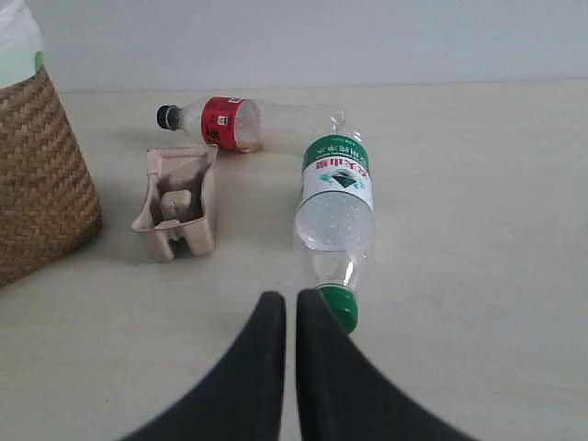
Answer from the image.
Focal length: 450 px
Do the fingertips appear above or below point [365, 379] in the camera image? Above
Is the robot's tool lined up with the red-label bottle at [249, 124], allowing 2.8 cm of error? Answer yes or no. No
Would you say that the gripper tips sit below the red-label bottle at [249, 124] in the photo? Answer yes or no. Yes
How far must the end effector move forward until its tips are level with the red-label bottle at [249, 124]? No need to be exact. 16 in
